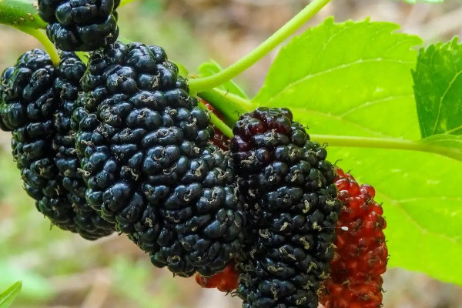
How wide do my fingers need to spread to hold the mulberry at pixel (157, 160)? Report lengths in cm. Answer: 1.4
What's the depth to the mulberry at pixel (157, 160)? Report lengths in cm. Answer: 8.9
